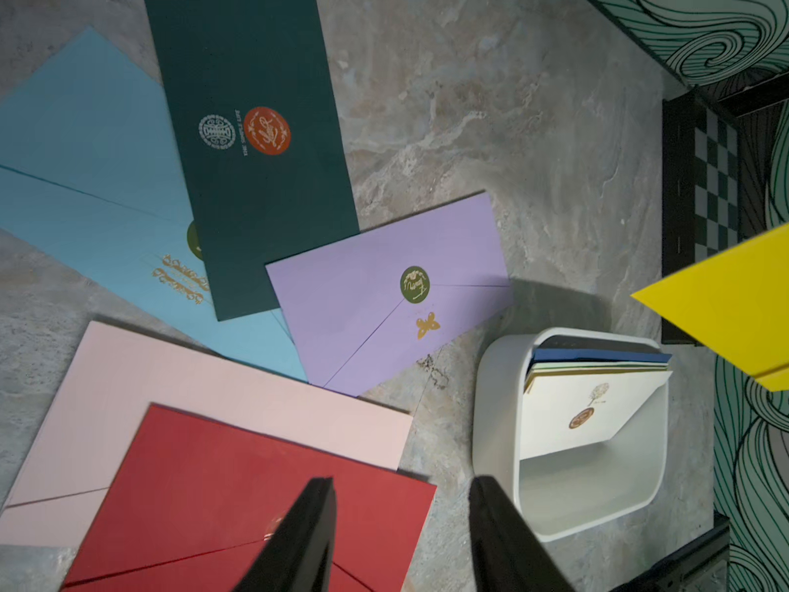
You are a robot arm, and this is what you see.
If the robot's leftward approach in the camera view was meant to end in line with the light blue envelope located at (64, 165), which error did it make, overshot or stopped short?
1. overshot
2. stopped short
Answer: 2.
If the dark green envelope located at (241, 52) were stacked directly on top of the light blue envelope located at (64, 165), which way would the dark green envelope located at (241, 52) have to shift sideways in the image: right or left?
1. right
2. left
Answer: 2.
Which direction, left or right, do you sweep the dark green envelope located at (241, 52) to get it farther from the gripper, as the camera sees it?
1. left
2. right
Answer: 1.
